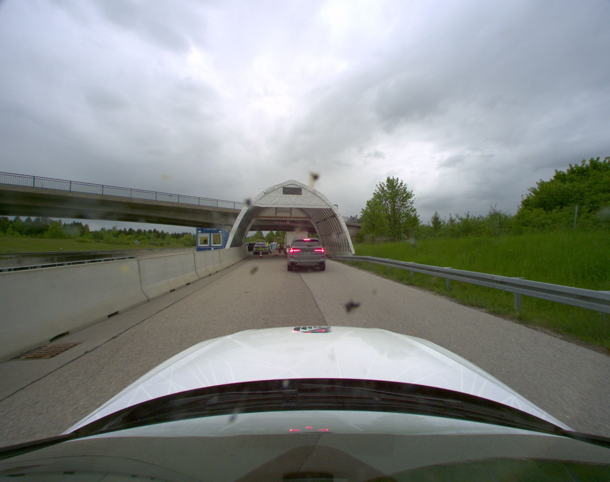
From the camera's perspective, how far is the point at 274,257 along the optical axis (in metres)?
22.5

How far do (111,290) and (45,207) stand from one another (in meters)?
36.3

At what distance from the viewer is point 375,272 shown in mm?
11113

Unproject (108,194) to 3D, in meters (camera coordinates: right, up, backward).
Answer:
(-22.88, 5.11, -26.00)

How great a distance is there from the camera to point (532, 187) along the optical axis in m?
16.7

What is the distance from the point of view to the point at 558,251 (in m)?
6.32

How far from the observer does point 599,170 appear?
15289 mm

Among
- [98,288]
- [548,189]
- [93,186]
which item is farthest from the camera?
[93,186]

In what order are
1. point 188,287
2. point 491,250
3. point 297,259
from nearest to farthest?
point 188,287 → point 491,250 → point 297,259

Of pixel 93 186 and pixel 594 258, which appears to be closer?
pixel 594 258

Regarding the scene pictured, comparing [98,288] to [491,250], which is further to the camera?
[491,250]

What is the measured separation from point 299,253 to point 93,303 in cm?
770

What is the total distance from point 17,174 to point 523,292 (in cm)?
3753

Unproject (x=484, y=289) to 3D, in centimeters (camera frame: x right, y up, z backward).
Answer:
(534, -150, -695)

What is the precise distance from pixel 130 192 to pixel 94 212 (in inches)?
325

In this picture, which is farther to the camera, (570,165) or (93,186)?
(93,186)

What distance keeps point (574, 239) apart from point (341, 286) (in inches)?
303

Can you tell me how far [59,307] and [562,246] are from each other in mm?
13104

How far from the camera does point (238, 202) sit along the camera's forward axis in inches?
1376

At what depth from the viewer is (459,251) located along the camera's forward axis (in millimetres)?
9864

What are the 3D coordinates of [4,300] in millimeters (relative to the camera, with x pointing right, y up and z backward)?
(-4260, -838, -3193)

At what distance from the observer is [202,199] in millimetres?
31849

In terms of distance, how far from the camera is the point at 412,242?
1548 cm
